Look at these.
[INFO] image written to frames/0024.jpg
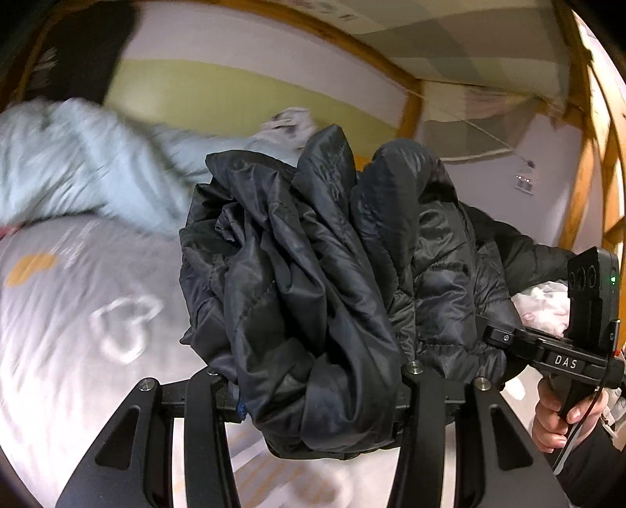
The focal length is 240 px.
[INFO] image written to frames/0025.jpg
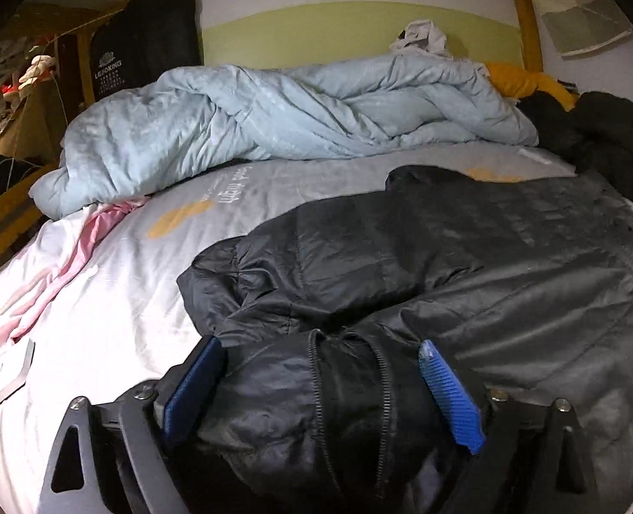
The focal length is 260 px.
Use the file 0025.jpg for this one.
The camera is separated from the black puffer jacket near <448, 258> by 5.7 in.
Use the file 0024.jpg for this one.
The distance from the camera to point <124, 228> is 18.2 in.
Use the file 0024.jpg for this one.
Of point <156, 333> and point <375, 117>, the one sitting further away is point <375, 117>.
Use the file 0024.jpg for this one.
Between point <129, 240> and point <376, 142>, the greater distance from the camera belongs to point <376, 142>.
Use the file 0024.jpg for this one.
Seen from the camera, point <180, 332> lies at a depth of 11.5 in.
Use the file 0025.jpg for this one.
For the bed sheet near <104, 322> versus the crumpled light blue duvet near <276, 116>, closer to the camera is the bed sheet.
